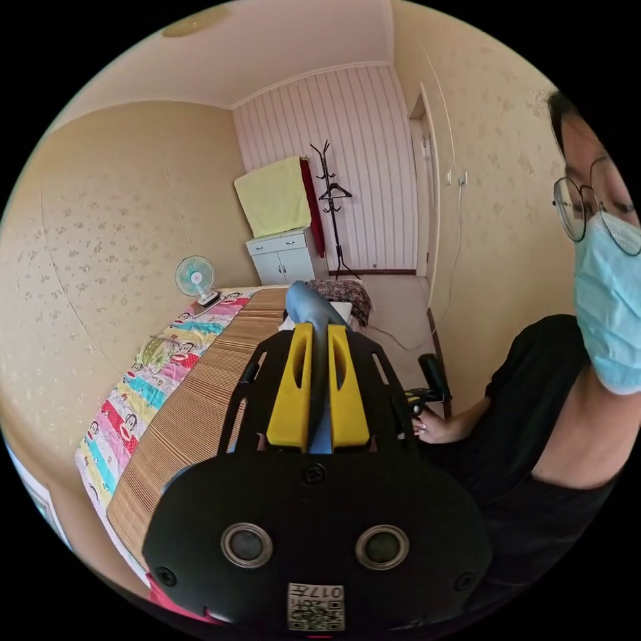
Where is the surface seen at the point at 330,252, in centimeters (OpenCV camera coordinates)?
(8.6, -132.1, 313.3)

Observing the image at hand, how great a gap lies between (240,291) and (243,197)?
188.6cm

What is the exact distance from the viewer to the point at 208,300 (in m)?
1.86

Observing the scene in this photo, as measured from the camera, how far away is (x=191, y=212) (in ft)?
5.87

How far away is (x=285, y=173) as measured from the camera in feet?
7.14

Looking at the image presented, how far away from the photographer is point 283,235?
2612 millimetres

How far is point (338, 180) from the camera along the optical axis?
2391 mm

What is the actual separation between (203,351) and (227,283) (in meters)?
1.71

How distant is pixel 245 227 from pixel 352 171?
1965mm

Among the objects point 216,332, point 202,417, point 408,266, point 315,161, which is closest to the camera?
point 202,417

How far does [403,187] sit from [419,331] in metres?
2.21

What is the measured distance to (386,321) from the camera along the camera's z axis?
2.29m

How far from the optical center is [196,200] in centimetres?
181.6

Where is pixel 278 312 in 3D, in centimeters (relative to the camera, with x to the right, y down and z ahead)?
(-34.8, -11.9, 138.5)

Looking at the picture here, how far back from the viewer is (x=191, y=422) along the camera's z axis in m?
0.76

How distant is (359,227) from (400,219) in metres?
0.68

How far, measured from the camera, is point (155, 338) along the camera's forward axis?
1.37 m

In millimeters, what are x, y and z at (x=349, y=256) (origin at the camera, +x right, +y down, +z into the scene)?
(426, -1258, 3151)

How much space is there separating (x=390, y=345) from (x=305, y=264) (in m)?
1.74

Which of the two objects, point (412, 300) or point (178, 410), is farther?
point (412, 300)

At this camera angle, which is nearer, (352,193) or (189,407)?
(189,407)

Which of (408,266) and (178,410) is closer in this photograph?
(178,410)

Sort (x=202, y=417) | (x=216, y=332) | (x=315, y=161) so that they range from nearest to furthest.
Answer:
(x=202, y=417) → (x=216, y=332) → (x=315, y=161)
